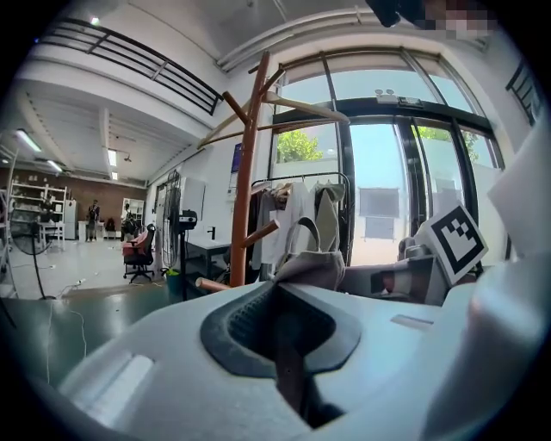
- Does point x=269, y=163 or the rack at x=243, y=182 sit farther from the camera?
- Point x=269, y=163.
